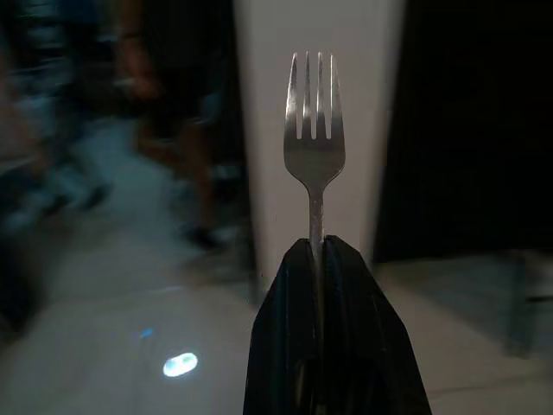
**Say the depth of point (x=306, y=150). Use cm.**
I'd say 12.0 centimetres.

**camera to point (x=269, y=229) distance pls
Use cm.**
About 100.9 centimetres.

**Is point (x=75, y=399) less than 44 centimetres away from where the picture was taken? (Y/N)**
N

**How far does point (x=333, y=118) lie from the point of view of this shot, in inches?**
Roughly 5.0 inches from the viewpoint.

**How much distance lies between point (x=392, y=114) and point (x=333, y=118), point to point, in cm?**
Estimated: 82.9 centimetres.

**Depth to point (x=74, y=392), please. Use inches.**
36.0 inches, roughly.

